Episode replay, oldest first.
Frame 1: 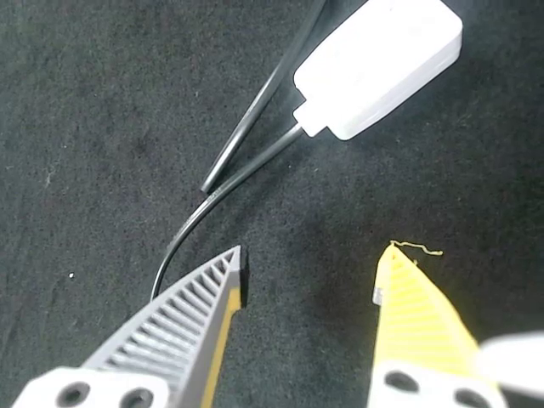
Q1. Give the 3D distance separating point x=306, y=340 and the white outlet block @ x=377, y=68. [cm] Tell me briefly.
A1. About 9.6 centimetres.

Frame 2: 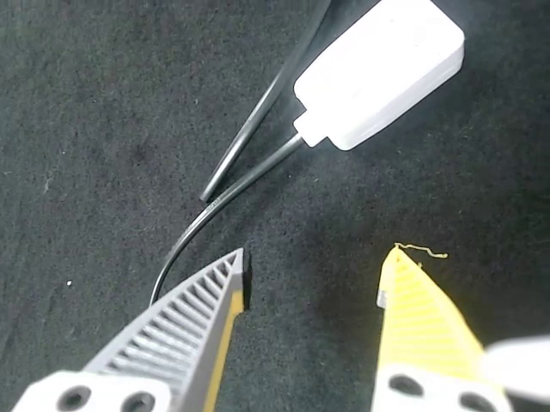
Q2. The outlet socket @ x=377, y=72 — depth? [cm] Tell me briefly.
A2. Roughly 12.2 centimetres.

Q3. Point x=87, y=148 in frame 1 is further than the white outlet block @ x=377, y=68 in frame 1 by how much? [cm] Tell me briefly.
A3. by 7.0 centimetres

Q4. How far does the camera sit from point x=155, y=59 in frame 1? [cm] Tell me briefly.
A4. The camera is 18.2 centimetres from point x=155, y=59 in frame 1.

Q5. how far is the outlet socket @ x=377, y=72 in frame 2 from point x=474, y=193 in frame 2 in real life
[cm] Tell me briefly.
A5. ~5.0 centimetres

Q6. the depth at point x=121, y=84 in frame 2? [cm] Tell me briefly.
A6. Roughly 18.9 centimetres.

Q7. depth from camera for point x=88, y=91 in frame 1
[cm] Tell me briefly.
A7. 19.7 centimetres.

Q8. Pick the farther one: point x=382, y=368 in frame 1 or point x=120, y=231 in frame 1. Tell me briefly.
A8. It would be point x=120, y=231 in frame 1.

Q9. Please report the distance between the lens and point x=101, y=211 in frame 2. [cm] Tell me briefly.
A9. Close to 18.3 centimetres.

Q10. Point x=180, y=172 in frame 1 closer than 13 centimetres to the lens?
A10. No

